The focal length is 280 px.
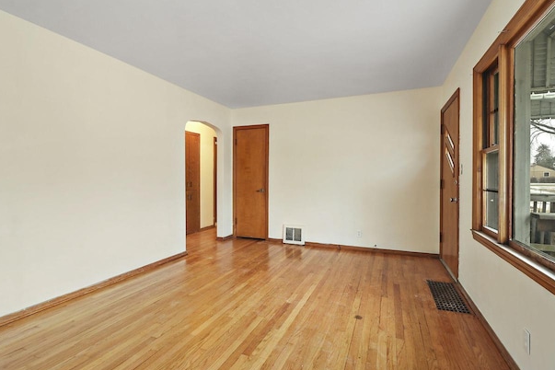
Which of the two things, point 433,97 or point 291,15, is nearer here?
point 291,15

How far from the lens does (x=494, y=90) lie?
2322 mm

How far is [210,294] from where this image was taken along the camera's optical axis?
282cm

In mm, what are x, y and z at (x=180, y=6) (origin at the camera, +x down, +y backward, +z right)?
(-1419, -2206, -771)

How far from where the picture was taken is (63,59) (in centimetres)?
268

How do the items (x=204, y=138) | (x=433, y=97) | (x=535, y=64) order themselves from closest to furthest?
(x=535, y=64) → (x=433, y=97) → (x=204, y=138)

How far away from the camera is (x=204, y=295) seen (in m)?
2.80

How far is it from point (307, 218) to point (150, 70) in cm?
334

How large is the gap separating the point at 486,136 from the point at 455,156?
3.03 ft

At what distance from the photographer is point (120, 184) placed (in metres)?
3.24

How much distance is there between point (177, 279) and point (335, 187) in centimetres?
288

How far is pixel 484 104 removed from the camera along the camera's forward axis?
2518 millimetres

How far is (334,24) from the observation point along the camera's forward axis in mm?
2459

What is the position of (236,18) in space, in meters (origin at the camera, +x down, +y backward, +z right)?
(-1.42, -2.37, -0.35)

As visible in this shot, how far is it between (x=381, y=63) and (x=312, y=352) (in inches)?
123

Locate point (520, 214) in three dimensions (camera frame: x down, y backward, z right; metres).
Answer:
(0.21, -1.91, 1.67)

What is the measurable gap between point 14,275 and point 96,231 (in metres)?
0.76

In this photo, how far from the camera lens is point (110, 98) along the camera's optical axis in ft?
10.3

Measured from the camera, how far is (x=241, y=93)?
14.6ft

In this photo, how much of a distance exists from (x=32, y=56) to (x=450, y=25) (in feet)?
12.2

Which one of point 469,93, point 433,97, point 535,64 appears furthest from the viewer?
point 433,97

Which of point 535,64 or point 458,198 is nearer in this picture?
point 535,64

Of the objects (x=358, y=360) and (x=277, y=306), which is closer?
(x=358, y=360)
